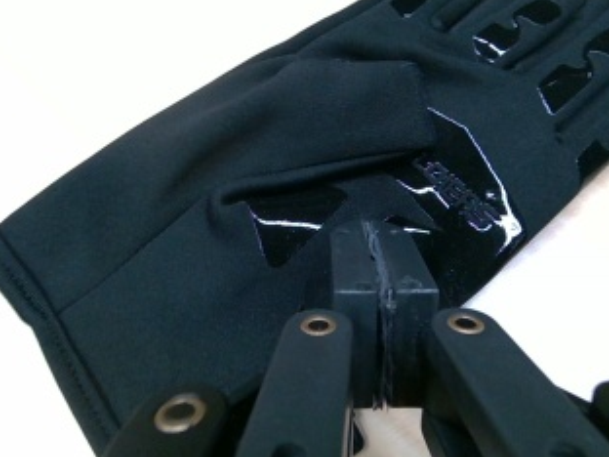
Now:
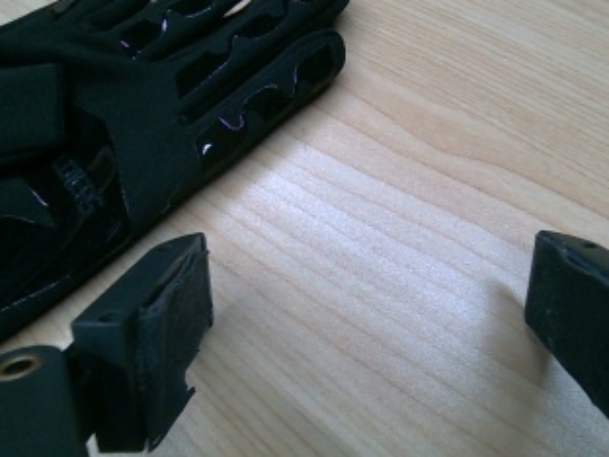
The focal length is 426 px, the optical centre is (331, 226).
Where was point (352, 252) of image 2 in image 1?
out of view
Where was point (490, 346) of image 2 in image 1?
out of view
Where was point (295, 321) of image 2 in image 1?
out of view
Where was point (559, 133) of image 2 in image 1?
out of view
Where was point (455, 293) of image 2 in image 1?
out of view
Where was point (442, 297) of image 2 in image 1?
out of view
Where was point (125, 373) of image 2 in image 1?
on the gripper
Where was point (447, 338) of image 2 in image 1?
out of view
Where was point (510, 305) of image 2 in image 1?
out of view
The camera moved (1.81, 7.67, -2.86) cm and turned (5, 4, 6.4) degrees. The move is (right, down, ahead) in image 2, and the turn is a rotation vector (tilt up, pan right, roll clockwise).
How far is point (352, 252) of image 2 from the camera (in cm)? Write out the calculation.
Match in image 1: out of view, so can't triangulate
Depth ≈ 11.2 cm
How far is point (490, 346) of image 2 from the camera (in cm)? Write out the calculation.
Match in image 1: out of view, so can't triangulate
Depth ≈ 10.0 cm
